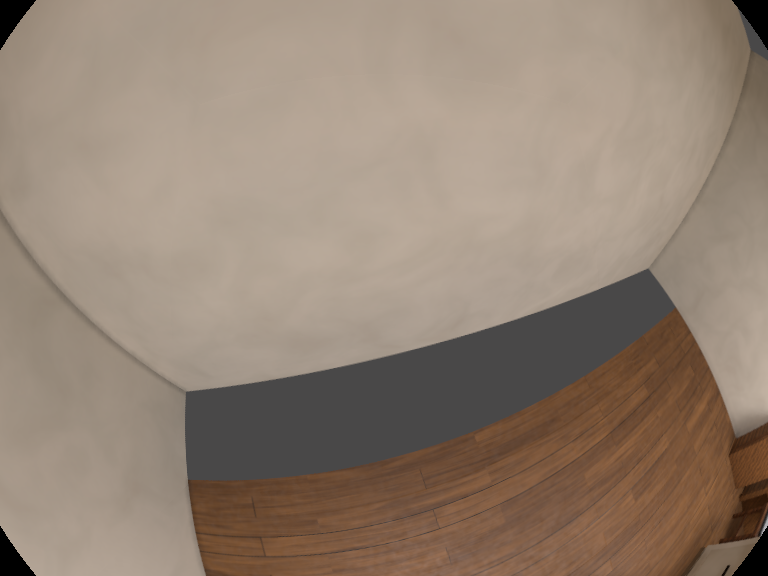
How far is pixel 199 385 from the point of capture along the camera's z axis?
146.4cm

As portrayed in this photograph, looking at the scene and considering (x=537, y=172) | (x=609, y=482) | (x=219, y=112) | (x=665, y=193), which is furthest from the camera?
(x=665, y=193)

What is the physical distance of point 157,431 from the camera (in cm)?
104.3

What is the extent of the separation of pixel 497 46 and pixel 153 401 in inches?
87.75

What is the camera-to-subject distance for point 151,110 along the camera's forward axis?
1.262ft

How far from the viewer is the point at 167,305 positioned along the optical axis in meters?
0.88

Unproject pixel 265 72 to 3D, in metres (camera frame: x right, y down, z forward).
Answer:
(-0.269, -0.488, 0.439)

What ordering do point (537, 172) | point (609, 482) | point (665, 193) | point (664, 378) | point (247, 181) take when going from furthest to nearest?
1. point (664, 378)
2. point (665, 193)
3. point (609, 482)
4. point (537, 172)
5. point (247, 181)

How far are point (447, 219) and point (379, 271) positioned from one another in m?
0.34

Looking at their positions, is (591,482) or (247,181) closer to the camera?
(247,181)

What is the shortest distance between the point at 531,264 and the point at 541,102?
917 mm

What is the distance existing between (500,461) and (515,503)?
0.979 feet

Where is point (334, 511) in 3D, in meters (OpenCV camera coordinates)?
(-0.270, 1.221, 1.119)

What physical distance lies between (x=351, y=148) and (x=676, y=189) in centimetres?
257.7

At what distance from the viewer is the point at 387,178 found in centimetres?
76.5

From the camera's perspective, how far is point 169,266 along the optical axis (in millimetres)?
750

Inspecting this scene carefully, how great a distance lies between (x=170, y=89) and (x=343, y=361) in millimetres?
1583

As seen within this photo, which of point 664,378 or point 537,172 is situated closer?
point 537,172

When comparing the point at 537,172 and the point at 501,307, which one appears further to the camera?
the point at 501,307

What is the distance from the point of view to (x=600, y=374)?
1563mm

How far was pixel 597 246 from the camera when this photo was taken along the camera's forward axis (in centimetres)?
143.8

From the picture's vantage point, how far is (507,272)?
4.424 feet

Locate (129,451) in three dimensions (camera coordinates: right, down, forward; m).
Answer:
(-1.282, 0.824, 0.754)
